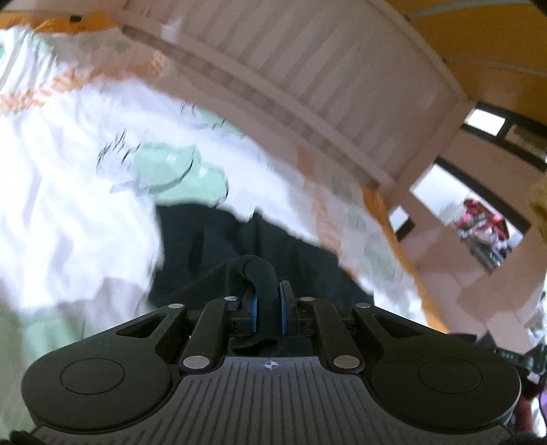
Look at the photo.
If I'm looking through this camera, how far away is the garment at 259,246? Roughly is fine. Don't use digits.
Thirty-nine centimetres
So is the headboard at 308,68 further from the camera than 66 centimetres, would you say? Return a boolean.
True
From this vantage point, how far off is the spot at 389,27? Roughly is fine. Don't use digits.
Eighty-eight centimetres
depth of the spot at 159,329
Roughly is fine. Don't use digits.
Seven centimetres
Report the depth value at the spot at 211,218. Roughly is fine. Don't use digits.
Forty centimetres
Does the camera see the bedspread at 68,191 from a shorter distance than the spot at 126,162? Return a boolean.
True
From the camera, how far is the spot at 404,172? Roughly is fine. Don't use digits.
One hundred thirty-one centimetres
